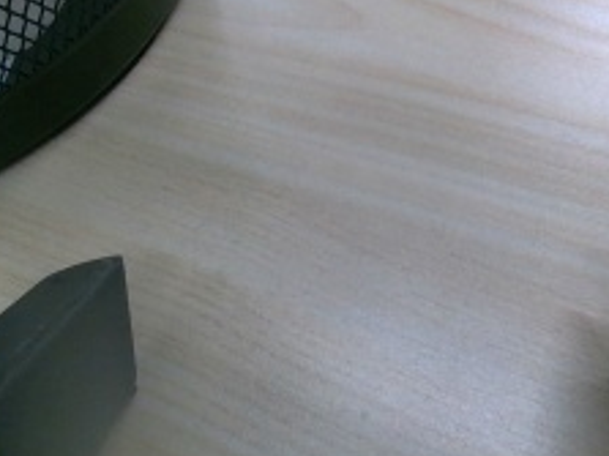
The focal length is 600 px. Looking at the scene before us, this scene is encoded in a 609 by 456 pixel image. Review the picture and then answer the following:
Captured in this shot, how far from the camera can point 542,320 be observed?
0.131 m

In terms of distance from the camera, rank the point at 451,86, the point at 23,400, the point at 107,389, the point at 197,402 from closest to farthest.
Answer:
the point at 23,400 → the point at 107,389 → the point at 197,402 → the point at 451,86

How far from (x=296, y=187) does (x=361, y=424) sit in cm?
6.2

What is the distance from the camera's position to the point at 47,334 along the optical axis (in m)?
0.077

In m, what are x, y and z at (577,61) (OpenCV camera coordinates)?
(0.078, -0.047, 0.168)

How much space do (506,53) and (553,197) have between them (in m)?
0.050

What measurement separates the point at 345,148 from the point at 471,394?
70mm

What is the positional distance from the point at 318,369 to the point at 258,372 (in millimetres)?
13

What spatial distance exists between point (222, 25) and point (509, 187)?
9.9 cm

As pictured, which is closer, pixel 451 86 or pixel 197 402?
pixel 197 402

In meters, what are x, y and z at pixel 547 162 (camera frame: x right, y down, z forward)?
(0.063, -0.017, 0.152)

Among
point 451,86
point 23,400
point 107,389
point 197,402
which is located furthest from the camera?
point 451,86

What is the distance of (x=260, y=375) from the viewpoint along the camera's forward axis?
0.130 meters

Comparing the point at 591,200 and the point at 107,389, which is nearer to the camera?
the point at 107,389

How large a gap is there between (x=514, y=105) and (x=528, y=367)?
0.074 metres

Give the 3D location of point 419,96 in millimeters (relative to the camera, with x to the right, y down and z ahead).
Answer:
(32, -36, 165)

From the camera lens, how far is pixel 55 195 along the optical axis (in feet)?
0.518

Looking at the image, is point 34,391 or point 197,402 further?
point 197,402

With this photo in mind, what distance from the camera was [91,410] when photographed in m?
0.087

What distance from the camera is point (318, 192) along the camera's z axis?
15.2cm

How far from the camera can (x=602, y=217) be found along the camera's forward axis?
0.143m

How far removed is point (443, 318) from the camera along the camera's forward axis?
0.437ft

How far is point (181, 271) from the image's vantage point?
0.144 metres
